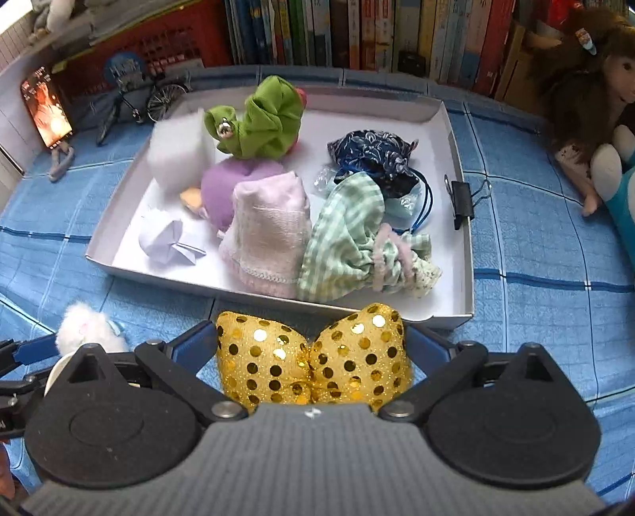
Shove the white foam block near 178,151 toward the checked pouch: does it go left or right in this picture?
right

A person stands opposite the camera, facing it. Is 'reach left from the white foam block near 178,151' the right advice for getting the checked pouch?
yes

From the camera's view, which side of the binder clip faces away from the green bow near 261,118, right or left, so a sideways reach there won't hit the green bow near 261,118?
right

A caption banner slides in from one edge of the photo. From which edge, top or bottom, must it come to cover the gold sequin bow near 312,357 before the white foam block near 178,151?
bottom

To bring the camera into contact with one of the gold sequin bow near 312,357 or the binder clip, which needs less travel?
the gold sequin bow

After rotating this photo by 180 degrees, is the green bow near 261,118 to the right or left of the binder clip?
right

